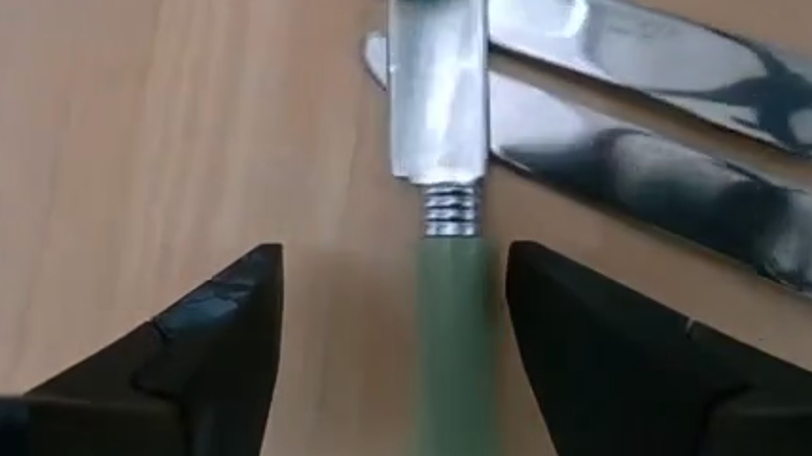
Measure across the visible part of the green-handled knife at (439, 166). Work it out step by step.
Physical size ≈ 1.6 cm
Opposite edges: (395, 168), (485, 165)
Size in the image = √((485 - 395)² + (168 - 165)²) = 90 px
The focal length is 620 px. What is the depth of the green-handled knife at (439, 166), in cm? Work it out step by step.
Depth = focal length × physical size / size in the image = 620 × 1.6 / 90 = 11.0 cm
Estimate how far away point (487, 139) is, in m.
0.112
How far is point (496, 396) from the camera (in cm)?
10.9
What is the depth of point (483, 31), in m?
0.113
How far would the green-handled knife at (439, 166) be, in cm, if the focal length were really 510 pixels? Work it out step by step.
Depth = focal length × physical size / size in the image = 510 × 1.6 / 90 = 9.1 cm
